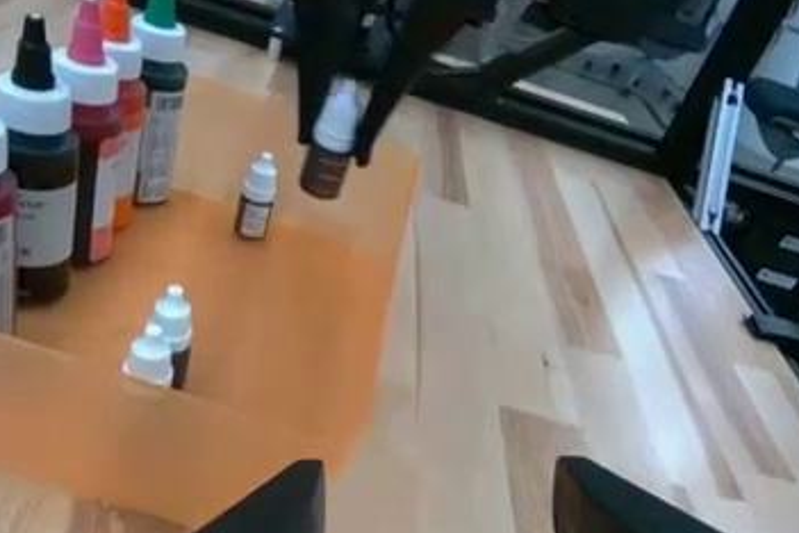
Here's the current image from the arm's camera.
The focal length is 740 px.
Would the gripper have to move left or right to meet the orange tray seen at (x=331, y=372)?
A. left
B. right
A
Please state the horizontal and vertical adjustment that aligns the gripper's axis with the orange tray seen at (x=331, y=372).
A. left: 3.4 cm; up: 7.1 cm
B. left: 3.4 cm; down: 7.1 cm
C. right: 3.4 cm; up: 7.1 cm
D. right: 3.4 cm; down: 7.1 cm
B
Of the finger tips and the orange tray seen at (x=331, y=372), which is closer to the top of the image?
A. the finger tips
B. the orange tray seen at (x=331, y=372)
B
